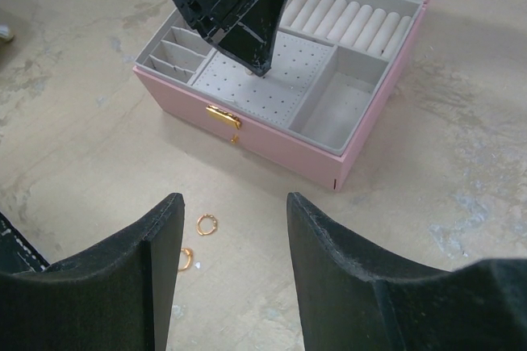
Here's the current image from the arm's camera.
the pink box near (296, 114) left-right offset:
right 5.1 cm
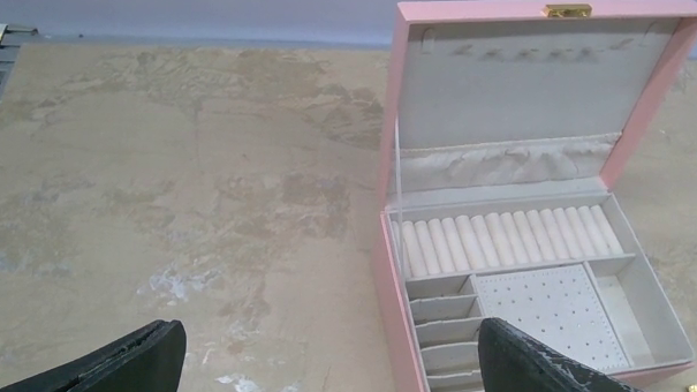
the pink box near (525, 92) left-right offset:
right 14.3 cm
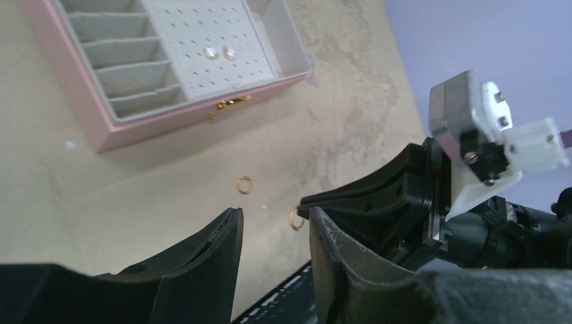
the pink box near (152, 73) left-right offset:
left 10.4 cm
